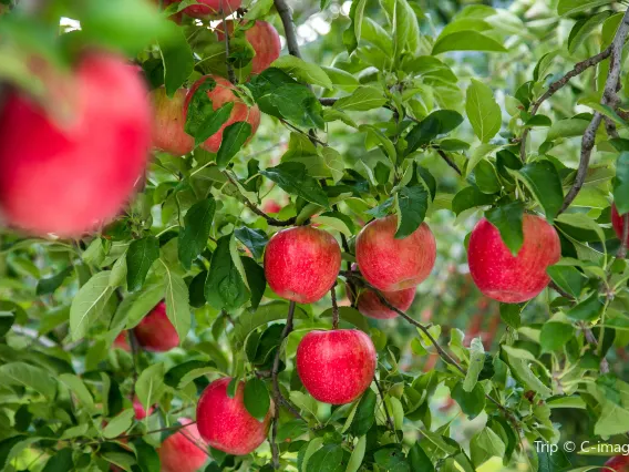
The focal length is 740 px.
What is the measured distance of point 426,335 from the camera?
3.51 feet

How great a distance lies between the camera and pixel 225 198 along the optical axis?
140cm

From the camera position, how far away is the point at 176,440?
141 cm

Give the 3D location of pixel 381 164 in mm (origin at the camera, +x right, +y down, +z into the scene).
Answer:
(91, -97, 1016)

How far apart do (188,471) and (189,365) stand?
359 millimetres

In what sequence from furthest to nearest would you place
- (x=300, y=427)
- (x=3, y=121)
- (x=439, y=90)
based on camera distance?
(x=439, y=90) → (x=300, y=427) → (x=3, y=121)

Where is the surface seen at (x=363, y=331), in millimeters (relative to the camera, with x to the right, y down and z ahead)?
(75, 145, 1129)

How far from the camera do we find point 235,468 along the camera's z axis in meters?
1.20

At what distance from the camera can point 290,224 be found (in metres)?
1.04

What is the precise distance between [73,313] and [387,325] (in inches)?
82.1

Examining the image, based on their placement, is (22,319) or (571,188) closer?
(571,188)

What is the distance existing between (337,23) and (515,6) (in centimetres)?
49

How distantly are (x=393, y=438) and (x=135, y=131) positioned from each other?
82 centimetres

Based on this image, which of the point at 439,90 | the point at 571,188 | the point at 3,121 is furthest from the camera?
the point at 439,90

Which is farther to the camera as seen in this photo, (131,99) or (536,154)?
(536,154)

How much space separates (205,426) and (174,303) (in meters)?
0.21

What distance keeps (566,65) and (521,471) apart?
1266 mm

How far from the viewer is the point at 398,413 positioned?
3.23 feet

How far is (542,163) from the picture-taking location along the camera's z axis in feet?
2.55

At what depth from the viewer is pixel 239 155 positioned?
1.63 metres

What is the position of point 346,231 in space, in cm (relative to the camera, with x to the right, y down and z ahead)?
(4, -1, 97)

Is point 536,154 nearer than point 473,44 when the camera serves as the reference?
Yes

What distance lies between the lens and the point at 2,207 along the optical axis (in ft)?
0.81
